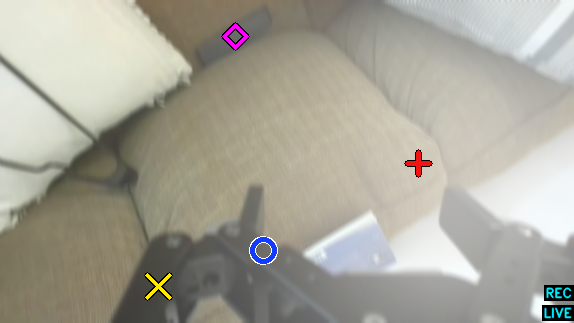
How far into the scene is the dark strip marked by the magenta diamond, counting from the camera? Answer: 730 millimeters
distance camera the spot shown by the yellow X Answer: 87 millimeters
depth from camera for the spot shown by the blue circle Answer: 100 millimeters
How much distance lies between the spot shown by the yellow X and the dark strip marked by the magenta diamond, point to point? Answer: 720 millimeters
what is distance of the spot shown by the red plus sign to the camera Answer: 544 millimeters
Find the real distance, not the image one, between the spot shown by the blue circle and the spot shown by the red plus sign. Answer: 497 millimeters
